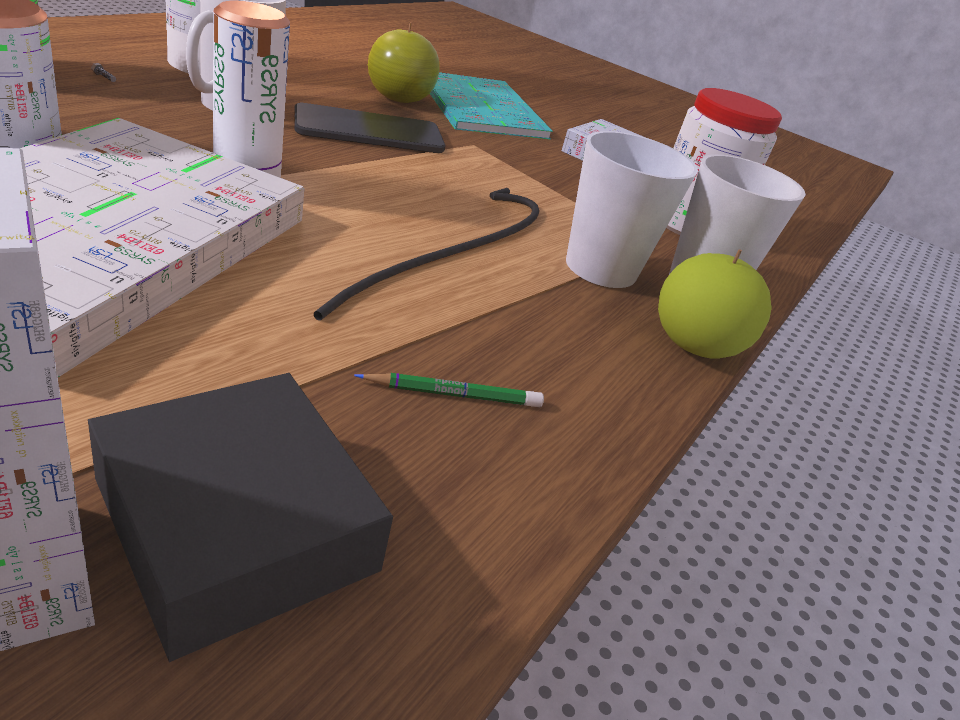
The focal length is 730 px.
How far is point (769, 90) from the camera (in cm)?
285.4
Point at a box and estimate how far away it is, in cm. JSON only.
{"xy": [235, 508], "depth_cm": 29.4}
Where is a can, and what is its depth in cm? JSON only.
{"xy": [249, 83], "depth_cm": 53.4}
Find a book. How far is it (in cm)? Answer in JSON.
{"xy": [139, 226], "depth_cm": 46.2}
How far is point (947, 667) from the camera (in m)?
1.17
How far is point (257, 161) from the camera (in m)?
0.57
